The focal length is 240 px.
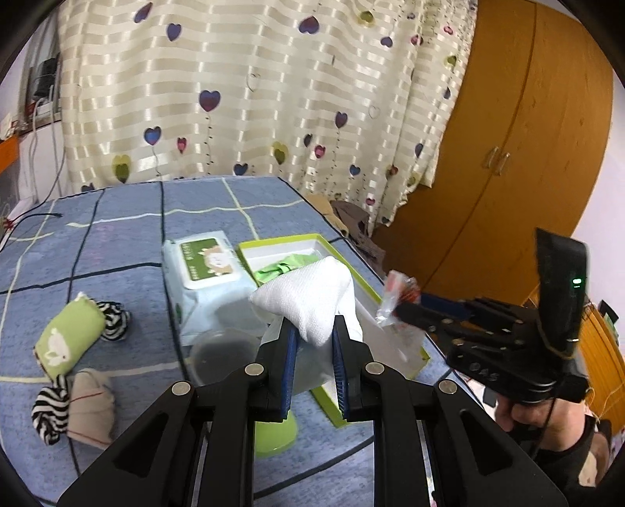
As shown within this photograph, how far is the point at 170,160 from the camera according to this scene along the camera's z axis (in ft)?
1.654

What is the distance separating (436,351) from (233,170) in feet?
2.197

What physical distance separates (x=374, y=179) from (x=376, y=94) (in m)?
0.362

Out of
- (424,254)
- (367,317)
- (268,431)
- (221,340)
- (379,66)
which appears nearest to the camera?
(268,431)

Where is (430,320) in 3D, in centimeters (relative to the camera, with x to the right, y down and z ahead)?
(9.3, 4.6, 16.7)

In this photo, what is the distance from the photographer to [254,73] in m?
0.460

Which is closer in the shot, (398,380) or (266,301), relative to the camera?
(398,380)

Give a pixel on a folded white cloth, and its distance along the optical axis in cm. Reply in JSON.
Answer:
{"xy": [309, 298], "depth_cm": 11.2}

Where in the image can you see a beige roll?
[90,406]

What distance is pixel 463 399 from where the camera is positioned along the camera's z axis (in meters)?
0.055

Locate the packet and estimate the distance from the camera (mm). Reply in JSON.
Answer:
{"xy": [397, 291], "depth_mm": 191}

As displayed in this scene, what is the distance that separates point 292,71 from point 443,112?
0.629 m

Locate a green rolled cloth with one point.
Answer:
(68, 339)

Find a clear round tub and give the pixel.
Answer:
(223, 357)

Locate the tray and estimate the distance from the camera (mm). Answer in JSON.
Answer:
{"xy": [422, 353], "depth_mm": 280}

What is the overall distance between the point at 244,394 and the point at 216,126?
686mm

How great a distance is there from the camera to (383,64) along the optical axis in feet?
1.943

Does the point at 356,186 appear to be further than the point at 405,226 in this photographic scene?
No

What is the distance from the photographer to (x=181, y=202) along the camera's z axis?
44.2cm

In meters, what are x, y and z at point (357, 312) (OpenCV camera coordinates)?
(0.070, 0.077, 0.352)

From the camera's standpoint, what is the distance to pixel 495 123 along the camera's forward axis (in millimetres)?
604

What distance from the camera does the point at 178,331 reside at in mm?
243

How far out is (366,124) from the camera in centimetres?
77.5
